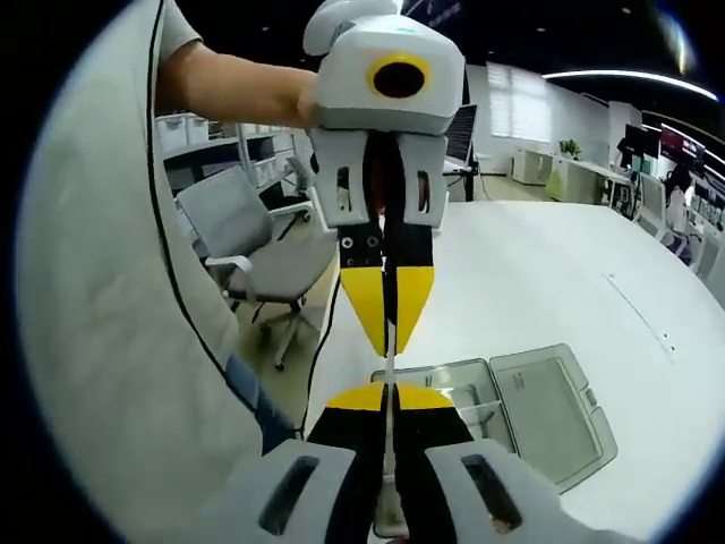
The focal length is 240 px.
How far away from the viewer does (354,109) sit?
0.317ft

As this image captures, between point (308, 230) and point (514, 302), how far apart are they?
2.736 meters

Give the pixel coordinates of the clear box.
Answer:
[510, 408]

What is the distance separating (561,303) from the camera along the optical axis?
0.315 m

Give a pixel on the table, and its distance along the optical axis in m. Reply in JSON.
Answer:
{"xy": [544, 272], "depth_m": 0.388}

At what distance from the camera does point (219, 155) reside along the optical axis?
5.007 feet

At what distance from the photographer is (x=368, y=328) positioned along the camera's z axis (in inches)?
4.62

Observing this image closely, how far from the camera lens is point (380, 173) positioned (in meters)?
0.150

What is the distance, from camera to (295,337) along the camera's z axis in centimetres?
130.1

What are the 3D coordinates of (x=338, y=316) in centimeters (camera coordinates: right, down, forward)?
(-6.6, 6.4, 36.0)

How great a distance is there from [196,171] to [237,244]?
1052mm

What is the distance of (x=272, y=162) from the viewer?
227.4cm

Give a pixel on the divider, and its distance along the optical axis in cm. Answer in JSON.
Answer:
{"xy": [390, 340], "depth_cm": 12.1}

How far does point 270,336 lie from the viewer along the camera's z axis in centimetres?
132.0

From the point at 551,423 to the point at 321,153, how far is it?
0.311 meters

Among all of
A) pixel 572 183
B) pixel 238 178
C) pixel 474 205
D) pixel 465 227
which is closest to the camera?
pixel 465 227

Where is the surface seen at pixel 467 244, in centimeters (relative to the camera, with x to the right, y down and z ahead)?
(19.3, -6.9, 50.6)

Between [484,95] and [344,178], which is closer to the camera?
[344,178]

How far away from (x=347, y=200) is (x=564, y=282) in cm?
43.9

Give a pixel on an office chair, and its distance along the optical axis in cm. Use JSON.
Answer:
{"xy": [255, 255], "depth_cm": 116.9}

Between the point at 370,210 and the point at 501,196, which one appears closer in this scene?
the point at 370,210
